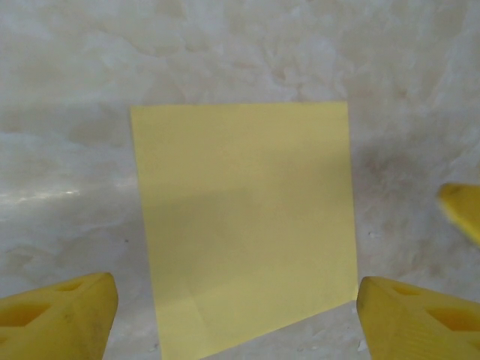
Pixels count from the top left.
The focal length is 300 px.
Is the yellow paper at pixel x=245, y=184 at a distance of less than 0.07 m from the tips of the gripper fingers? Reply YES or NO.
NO
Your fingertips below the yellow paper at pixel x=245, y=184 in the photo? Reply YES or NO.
YES
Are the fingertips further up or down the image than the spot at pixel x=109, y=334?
up
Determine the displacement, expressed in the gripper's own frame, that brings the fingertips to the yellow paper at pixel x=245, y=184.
0.007 m to the right, 0.034 m down, 0.146 m forward
